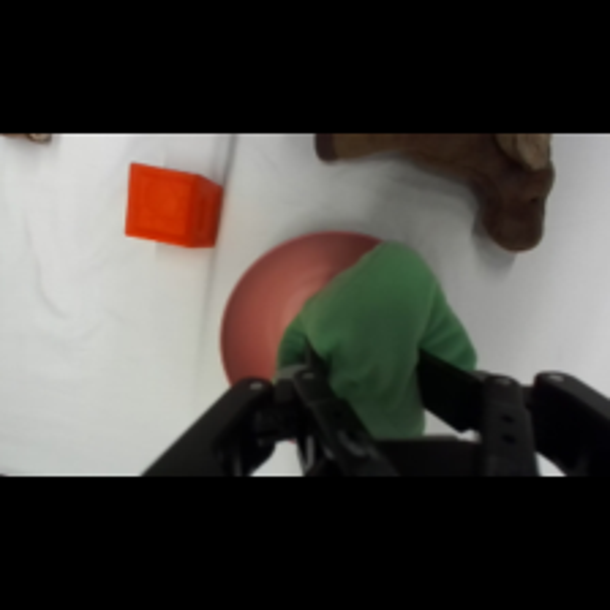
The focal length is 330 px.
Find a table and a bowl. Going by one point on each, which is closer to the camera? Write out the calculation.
Table: at (83, 355), depth ≈ 33.8 cm
Bowl: at (265, 306), depth ≈ 29.3 cm
Depths: 29.3 < 33.8
Answer: bowl
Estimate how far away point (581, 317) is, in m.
0.30
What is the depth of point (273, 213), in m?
0.30
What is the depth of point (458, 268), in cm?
29.7
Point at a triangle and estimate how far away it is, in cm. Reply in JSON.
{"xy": [382, 333], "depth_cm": 13.4}
